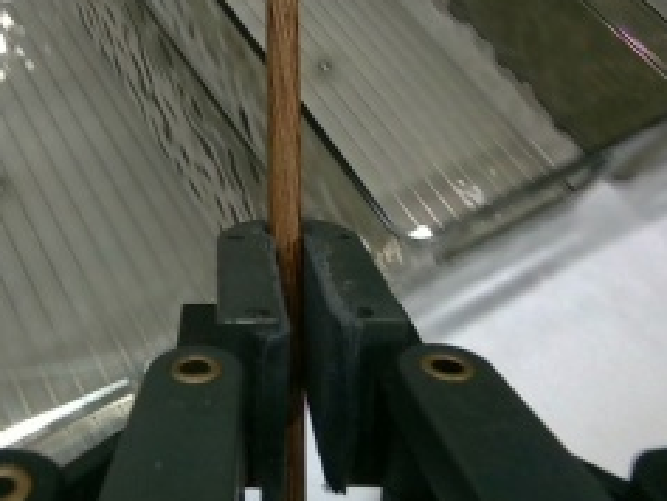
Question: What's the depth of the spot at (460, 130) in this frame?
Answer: I'd estimate 33.4 cm.

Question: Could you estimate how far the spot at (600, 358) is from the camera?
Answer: It's roughly 29.1 cm from the lens.

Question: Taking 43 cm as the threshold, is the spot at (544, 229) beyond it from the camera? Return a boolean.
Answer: false

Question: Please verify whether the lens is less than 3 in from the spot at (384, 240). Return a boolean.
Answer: false

